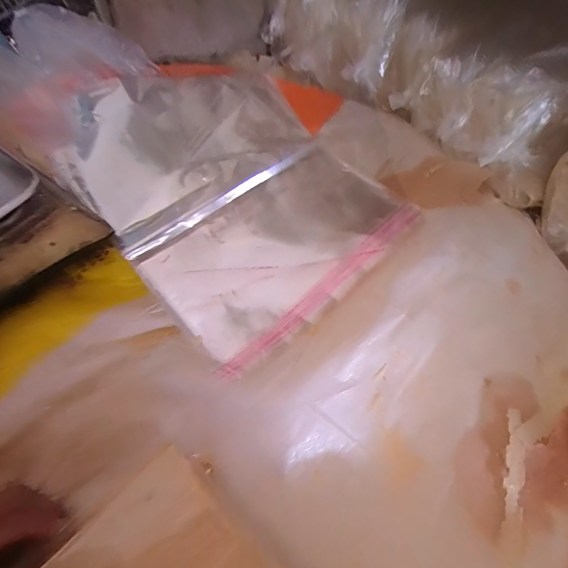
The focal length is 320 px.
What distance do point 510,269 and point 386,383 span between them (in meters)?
0.181

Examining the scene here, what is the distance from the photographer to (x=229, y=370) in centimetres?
29.3

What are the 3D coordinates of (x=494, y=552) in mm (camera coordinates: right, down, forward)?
(159, 203, 241)

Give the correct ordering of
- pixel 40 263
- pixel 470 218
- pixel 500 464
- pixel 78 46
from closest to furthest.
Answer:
1. pixel 500 464
2. pixel 40 263
3. pixel 470 218
4. pixel 78 46

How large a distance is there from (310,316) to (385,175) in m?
0.204

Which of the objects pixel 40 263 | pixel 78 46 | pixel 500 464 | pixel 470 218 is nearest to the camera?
pixel 500 464

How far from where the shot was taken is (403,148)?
40.3cm

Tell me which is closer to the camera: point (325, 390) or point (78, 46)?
point (325, 390)

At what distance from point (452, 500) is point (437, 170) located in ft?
1.132

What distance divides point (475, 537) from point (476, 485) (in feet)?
0.114

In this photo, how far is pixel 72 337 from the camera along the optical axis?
1.029 feet

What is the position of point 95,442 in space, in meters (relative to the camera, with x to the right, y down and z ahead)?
(-0.165, 0.139, 0.280)

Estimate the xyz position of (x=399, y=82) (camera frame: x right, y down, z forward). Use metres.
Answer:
(0.164, -0.285, 0.451)

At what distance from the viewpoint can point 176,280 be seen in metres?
0.320

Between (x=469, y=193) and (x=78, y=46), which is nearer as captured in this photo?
(x=469, y=193)

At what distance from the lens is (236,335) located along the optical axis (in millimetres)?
317

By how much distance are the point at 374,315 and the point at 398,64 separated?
374mm

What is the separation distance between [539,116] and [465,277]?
0.615ft

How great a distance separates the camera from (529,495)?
0.845 feet

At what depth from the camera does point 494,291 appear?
0.327 m

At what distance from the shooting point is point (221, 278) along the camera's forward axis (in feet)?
1.090

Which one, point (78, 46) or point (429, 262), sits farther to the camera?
point (78, 46)

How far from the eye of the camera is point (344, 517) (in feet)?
0.827
